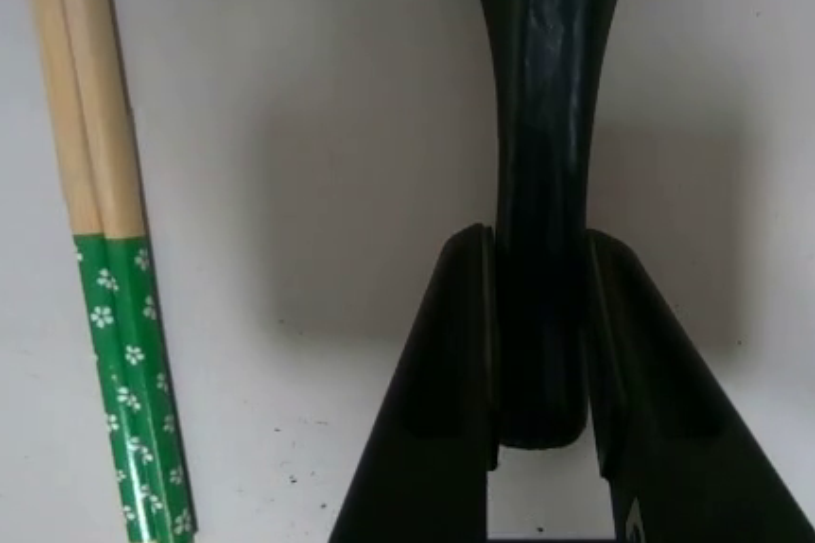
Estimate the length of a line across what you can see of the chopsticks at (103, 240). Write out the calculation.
Actual size ≈ 1.4 cm
Endpoints: (75, 246), (147, 233)
Apparent size = √((147 − 75)² + (246 − 233)²) = 73 px
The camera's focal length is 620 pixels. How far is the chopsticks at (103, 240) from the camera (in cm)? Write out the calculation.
Distance = focal length × actual size / apparent size = 620 × 1.4 / 73 = 11.9 cm
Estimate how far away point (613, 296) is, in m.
0.099
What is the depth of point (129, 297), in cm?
12.6
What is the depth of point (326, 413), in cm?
13.5
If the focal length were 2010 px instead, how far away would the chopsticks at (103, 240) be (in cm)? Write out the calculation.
Distance = focal length × actual size / apparent size = 2010 × 1.4 / 73 = 38.5 cm
